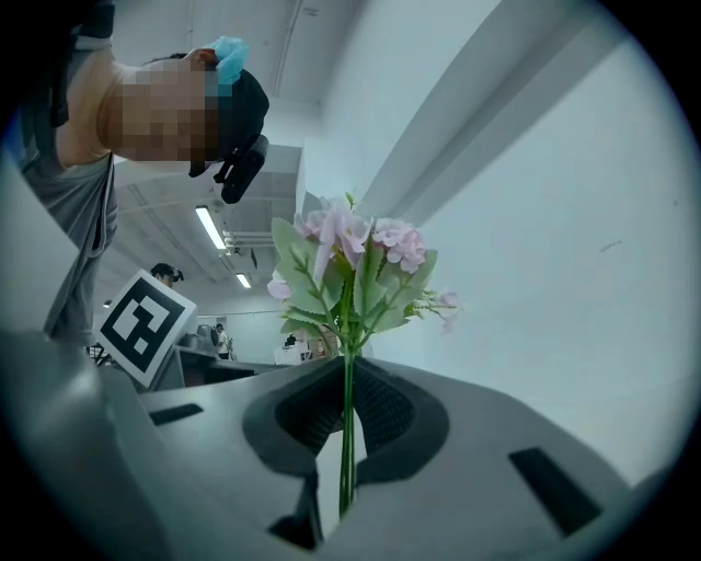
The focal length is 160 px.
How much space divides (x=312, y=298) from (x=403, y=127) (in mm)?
479

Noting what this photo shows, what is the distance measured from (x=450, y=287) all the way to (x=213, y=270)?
5.481 metres

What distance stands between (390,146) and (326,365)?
526mm

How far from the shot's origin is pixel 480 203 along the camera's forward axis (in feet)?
1.079

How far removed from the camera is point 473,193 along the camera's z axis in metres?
0.340

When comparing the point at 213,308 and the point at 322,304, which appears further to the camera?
the point at 213,308

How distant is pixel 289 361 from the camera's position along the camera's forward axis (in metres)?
1.290

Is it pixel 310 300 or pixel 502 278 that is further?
pixel 502 278

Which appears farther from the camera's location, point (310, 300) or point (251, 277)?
point (251, 277)

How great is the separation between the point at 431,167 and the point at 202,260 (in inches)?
196.13

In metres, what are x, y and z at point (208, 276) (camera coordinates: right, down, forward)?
(-4.371, -0.036, 4.196)

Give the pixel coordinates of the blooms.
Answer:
[351, 258]

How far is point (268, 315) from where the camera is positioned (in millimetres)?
4778

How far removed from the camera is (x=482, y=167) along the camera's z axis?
11.85 inches

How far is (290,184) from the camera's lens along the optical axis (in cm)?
215.1

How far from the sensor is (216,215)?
220.8 cm

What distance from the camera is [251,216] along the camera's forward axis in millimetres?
2527

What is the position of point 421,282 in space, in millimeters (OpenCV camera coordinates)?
(48, 3, 109)
